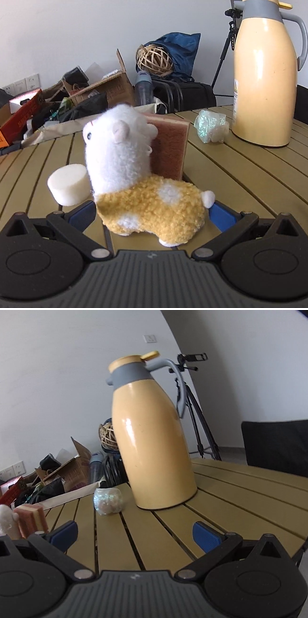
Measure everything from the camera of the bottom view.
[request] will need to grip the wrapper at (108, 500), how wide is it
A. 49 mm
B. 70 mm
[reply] B
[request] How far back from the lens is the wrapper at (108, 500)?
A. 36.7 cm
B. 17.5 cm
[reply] A
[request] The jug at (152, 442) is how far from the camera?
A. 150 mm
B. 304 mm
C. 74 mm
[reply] B
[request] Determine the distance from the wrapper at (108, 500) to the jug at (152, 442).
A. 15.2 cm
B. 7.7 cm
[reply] A
